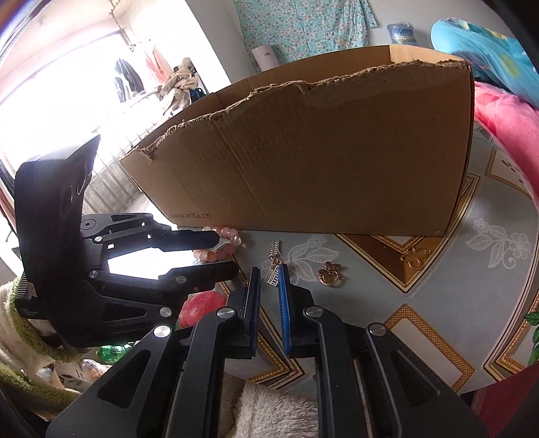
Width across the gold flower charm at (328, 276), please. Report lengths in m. 0.015 metres
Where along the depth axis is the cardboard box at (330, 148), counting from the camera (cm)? 10.3 centimetres
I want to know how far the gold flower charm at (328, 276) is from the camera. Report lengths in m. 0.131 metres
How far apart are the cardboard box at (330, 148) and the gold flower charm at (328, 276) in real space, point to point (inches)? 3.2 inches
